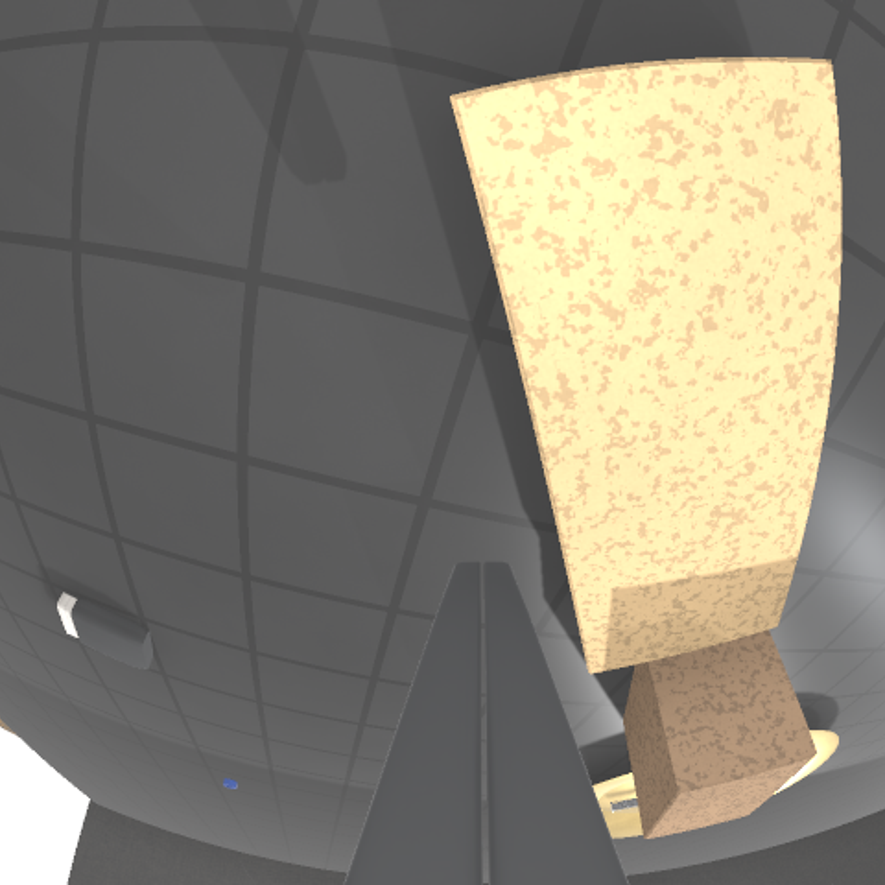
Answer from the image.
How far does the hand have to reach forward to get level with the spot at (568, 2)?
About 1.4 cm.
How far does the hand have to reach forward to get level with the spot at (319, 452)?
About 3.5 cm.
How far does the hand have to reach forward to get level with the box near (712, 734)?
About 1.1 cm.
